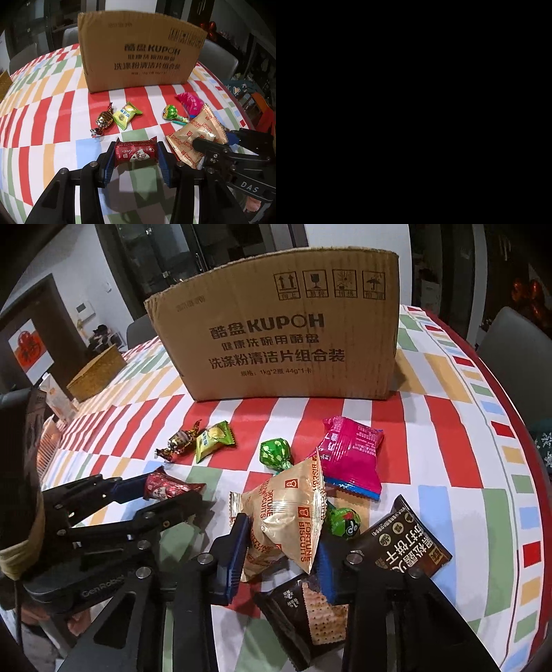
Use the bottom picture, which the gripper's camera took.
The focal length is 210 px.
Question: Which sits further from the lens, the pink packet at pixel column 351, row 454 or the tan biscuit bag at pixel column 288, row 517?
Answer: the pink packet

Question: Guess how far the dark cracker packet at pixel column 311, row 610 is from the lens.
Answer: 9.9 cm

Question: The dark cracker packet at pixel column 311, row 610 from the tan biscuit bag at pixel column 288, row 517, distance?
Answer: 6.0 cm

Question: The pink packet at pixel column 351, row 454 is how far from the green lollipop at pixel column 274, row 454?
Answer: 5.7 cm

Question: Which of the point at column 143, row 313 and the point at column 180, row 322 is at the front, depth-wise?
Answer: the point at column 180, row 322

